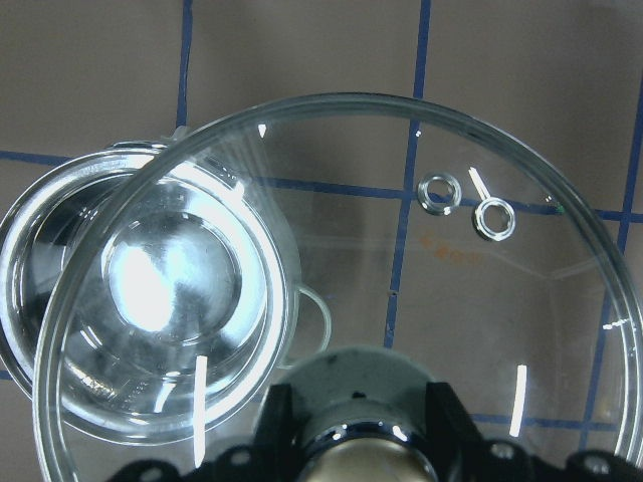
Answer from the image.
depth to the lid near (403, 252): 503 millimetres.
camera distance the point at (176, 126) minus the pot near (45, 201): 122 millimetres.
the point at (269, 37) camera depth: 477 millimetres.
3D distance between the pot near (45, 201) and the lid near (403, 252): 336 millimetres.
farther of the point at (202, 238) and the point at (550, 147): The point at (550, 147).
camera depth of the point at (330, 444): 127 millimetres.
the point at (548, 240) depth (from camera): 501 millimetres.
the point at (621, 175) z-depth: 493 millimetres.
